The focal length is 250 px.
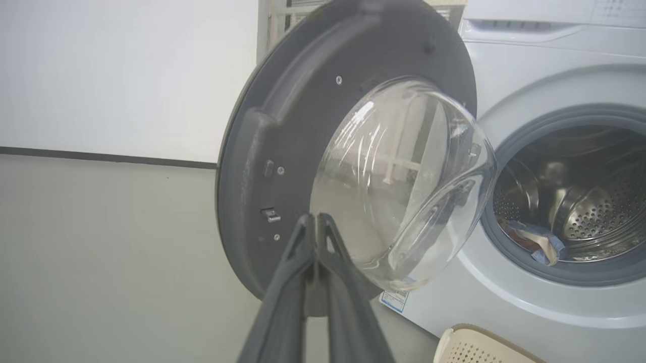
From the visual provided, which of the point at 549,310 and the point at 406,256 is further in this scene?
the point at 549,310

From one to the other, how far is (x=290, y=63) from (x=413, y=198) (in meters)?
0.187

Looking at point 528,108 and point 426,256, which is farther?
point 528,108

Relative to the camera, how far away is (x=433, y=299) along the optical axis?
636mm

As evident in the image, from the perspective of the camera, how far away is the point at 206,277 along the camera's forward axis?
76.3 cm

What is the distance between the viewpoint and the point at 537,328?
1.659 feet

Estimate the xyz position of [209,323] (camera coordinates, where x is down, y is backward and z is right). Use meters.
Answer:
(0.331, -0.622, -0.293)

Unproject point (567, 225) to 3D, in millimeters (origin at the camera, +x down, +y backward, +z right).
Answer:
(92, -712, 730)

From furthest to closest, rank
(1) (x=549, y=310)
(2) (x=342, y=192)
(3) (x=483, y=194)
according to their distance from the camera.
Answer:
(1) (x=549, y=310) > (3) (x=483, y=194) > (2) (x=342, y=192)

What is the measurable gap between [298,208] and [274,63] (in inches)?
5.51

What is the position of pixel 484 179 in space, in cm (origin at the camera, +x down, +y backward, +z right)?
(-2.1, -34.0, 22.3)

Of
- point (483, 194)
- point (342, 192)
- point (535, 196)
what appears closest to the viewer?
point (342, 192)

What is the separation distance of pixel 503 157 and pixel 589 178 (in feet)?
1.389

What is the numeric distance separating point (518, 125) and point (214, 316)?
824mm

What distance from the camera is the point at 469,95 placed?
39.7 cm

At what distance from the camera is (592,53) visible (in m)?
0.363

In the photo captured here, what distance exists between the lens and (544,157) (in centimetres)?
71.3

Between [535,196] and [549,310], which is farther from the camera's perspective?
[535,196]

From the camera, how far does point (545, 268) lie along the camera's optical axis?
1.620 feet

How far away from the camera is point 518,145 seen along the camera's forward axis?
47.0cm

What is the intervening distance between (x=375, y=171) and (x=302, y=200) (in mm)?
81

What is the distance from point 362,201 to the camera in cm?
25.4

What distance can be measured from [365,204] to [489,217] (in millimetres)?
419
